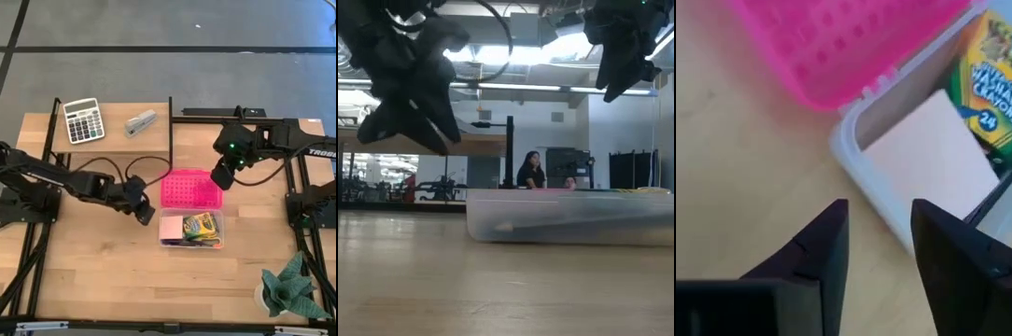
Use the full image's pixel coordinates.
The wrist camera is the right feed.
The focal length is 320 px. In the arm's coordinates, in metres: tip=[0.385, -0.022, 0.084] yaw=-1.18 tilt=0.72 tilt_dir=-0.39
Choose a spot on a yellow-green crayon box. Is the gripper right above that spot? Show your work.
Yellow-green crayon box: at (1000, 82)
Spot straight below the gripper: (786, 211)
Error right in the image: about 0.139 m
Error up in the image: about 0.091 m
Image right, in the arm's axes = (cos(yaw), sin(yaw)) = (cos(-1.18), sin(-1.18)) = (0.381, -0.925)
Image up, in the arm's axes = (-sin(yaw), cos(yaw)) = (0.925, 0.381)
Move = error right * image right + error up * image up = 0.139 * (0.381, -0.925) + 0.091 * (0.925, 0.381) = (0.137, -0.094) m
New position = tip + move = (0.385, -0.022) + (0.137, -0.094) = (0.522, -0.116) m
Length of the move = sqrt(0.137^2 + (-0.094)^2) = 0.166 m
Lined up (within 0.02 m)? 0.166 >= 0.02, so no
